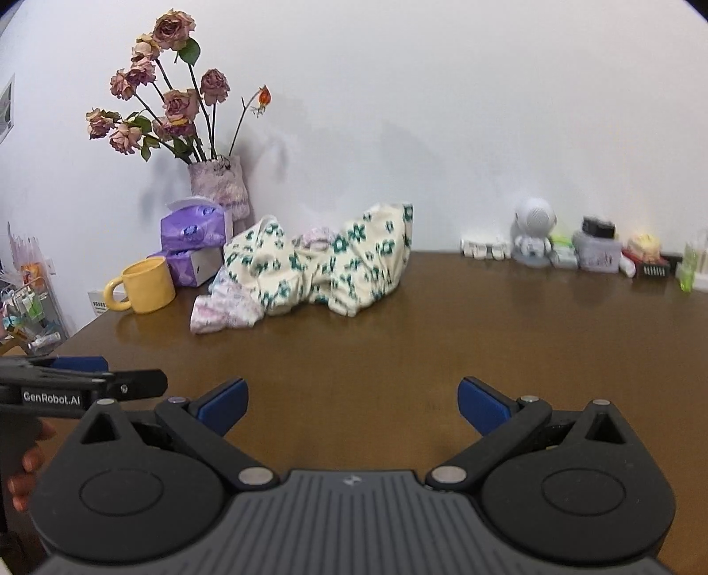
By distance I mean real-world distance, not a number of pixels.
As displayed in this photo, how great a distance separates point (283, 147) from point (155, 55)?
0.363 metres

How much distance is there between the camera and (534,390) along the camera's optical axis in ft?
0.940

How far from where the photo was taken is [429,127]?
577 millimetres

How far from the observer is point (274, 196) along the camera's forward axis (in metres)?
0.717

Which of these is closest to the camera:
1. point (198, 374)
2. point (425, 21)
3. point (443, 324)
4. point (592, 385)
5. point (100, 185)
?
point (592, 385)

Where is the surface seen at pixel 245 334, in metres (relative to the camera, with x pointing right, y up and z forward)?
(-0.146, -0.042, 0.423)

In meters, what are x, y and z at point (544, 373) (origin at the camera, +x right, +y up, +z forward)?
(0.202, -0.076, 0.305)

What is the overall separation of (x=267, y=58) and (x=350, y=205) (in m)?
0.398

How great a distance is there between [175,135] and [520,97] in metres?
0.680

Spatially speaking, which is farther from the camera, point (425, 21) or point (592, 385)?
point (425, 21)

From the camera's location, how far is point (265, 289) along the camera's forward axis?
444 mm

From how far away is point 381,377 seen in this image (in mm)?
331

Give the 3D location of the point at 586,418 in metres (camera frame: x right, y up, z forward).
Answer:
(0.061, -0.031, 0.067)

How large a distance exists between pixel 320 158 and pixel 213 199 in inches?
9.49

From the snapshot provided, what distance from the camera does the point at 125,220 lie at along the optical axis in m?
0.857

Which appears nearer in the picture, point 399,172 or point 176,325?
point 176,325

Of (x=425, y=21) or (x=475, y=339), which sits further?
(x=425, y=21)

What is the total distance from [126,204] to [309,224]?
644mm

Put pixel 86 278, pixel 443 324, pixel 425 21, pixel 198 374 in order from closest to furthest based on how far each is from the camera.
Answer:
pixel 198 374
pixel 443 324
pixel 425 21
pixel 86 278

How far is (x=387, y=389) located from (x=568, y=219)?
0.562 m

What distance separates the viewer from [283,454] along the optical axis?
248 mm

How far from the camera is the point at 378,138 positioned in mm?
610

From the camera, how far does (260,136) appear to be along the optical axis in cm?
66.0
